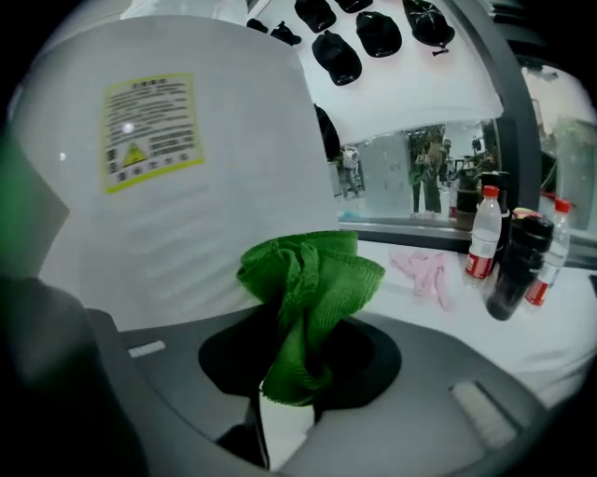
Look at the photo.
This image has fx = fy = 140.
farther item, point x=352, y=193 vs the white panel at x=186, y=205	point x=352, y=193
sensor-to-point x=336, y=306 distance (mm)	75
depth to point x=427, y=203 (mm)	417
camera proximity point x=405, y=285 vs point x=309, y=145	point x=309, y=145
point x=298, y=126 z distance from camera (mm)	113
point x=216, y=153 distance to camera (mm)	72
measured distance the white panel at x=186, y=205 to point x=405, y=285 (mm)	391
